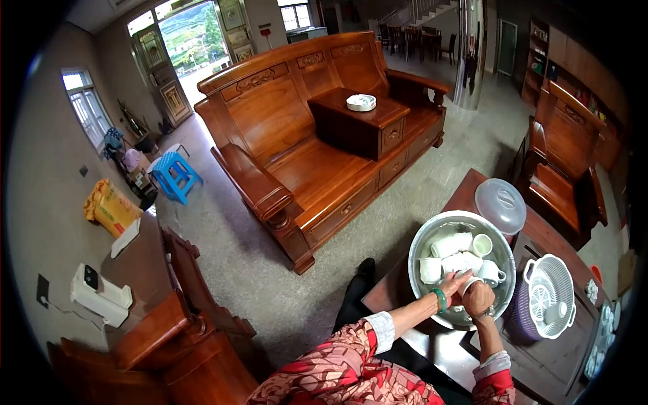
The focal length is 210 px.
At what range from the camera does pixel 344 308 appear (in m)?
0.581

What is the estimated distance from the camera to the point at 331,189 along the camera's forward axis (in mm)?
1040

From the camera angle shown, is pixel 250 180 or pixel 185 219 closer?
pixel 250 180

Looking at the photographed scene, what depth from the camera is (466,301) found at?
13.69 inches

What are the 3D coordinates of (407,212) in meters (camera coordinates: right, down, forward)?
(0.543, 0.068, 1.296)

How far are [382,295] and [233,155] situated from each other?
3.552ft

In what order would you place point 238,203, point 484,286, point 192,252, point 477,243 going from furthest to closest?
point 238,203
point 192,252
point 477,243
point 484,286

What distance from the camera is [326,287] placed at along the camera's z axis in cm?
109.5

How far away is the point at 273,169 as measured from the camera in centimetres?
125.9

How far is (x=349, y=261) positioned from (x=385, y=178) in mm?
545

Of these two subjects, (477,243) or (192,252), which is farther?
(192,252)

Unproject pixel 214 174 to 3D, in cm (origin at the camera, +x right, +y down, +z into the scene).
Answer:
(-113.3, -28.4, 191.1)

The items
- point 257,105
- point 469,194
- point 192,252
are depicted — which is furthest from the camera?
point 192,252

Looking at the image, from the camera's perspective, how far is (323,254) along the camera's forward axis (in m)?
1.194

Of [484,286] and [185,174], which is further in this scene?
[185,174]

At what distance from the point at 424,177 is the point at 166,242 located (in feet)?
6.052

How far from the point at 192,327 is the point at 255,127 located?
107.7cm

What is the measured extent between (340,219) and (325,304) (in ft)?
1.602

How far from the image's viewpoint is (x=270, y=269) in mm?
1207

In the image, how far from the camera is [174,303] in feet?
1.646

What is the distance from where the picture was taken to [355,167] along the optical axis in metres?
1.096

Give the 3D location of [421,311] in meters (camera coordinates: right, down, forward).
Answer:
(0.201, 0.227, 0.356)

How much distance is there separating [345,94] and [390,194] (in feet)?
2.449
